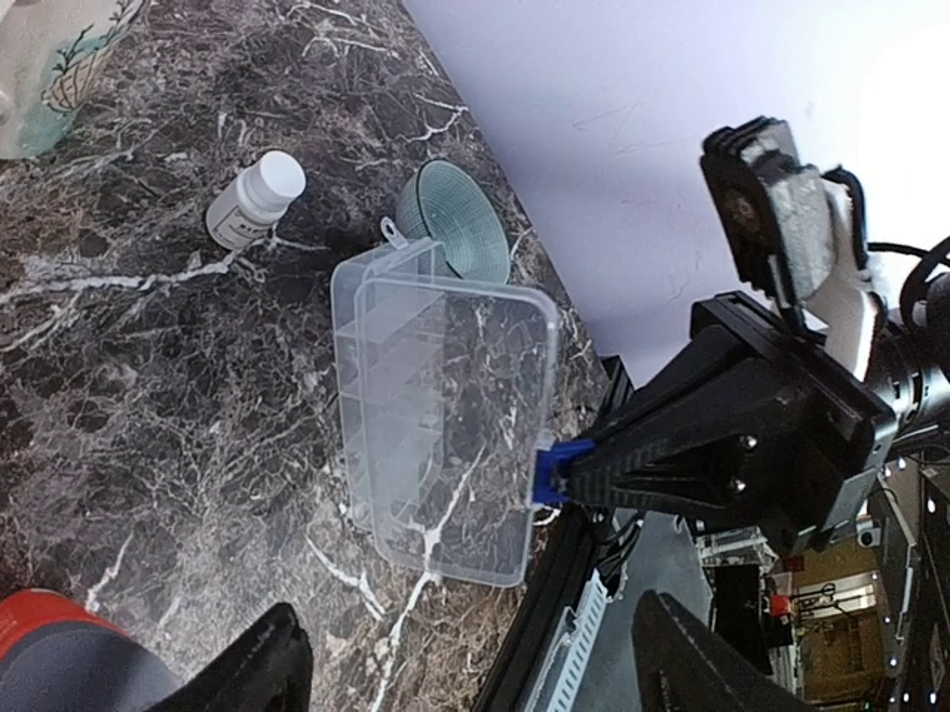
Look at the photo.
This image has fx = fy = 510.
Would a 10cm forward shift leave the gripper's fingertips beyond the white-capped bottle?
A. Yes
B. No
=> B.
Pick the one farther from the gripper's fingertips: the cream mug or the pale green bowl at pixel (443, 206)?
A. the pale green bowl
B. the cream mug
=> A.
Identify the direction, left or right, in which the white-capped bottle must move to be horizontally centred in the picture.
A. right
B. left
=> A.
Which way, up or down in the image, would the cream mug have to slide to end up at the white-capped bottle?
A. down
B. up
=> A.
